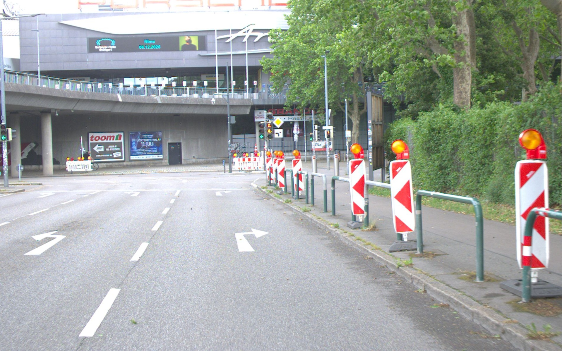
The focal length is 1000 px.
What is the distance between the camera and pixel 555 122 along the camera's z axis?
1963 centimetres

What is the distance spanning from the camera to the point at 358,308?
997 centimetres

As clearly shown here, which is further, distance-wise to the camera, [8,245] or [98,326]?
[8,245]

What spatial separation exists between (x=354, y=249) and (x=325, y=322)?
6912mm

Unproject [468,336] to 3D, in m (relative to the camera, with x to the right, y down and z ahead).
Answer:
(1.60, 1.38, 8.45)

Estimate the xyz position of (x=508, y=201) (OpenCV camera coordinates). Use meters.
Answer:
(5.02, 0.65, 21.95)

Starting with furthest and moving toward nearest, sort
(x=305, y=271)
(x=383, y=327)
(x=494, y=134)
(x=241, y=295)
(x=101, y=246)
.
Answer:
(x=494, y=134) → (x=101, y=246) → (x=305, y=271) → (x=241, y=295) → (x=383, y=327)

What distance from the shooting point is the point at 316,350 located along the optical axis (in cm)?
784

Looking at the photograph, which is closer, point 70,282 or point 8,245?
point 70,282

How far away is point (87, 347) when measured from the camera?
8.00 m

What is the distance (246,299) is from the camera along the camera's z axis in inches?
417

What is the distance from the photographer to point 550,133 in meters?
20.2

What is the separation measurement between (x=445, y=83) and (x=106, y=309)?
108 ft

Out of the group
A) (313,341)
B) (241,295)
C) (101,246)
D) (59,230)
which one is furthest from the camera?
(59,230)

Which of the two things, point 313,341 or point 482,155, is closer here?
point 313,341

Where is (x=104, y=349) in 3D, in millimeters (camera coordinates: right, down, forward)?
(-1371, 1391, 7889)

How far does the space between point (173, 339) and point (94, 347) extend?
69 centimetres

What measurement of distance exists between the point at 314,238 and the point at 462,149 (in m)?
9.41

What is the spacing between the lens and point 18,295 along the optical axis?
36.1ft

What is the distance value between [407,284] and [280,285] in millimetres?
1482

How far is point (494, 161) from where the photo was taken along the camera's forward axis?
23.9 meters

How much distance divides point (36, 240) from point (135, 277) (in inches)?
251

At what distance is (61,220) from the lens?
24.0 metres
